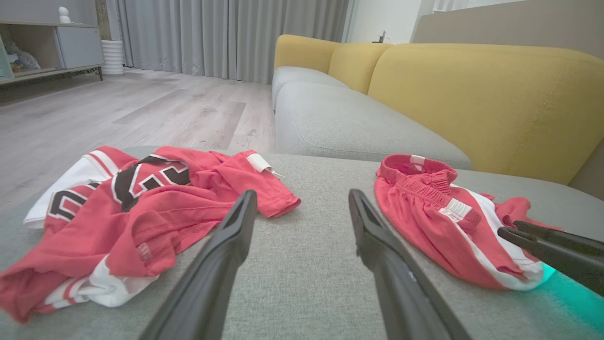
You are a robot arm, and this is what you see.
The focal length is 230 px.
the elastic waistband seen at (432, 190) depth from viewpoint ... 24.6 centimeters.
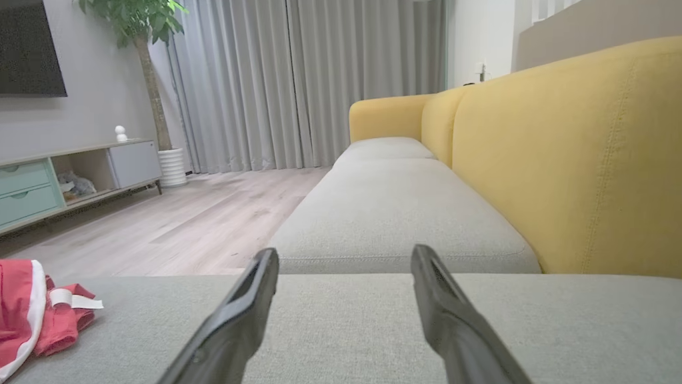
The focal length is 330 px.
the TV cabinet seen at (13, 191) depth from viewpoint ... 178.5 centimeters.
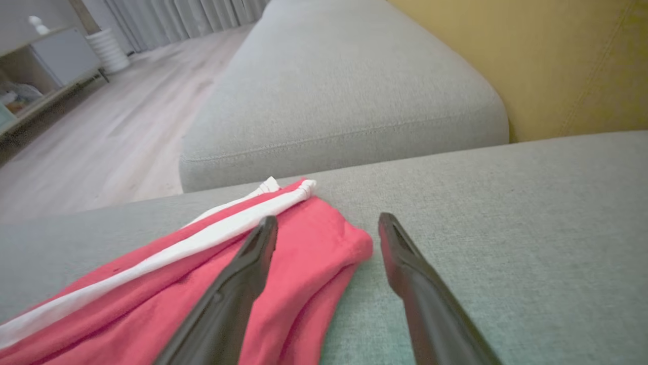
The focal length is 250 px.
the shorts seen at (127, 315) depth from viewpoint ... 15.3 centimeters.
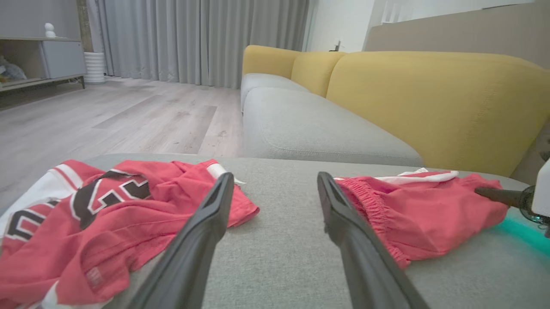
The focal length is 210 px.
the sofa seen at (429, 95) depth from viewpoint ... 72.8 centimeters.
